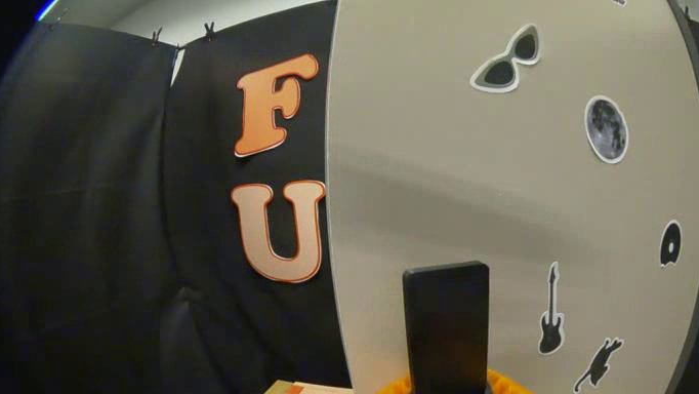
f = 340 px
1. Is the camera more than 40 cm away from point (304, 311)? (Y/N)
Y
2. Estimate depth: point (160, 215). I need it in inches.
about 37.4 in
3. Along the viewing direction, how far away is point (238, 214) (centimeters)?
about 89.6 cm
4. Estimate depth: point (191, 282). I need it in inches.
about 36.7 in
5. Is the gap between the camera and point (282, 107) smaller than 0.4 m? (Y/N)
N
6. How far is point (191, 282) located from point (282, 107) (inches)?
about 25.0 in
